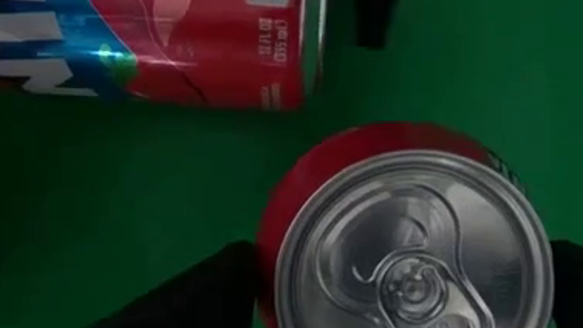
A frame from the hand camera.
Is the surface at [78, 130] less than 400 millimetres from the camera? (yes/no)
Yes
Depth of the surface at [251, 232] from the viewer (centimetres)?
21.3 centimetres
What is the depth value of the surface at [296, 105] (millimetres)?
175 millimetres
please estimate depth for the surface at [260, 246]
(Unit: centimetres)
10.5 centimetres
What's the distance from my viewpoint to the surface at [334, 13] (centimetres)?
20.7 centimetres
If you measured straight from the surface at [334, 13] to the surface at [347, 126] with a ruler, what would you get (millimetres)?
46 millimetres
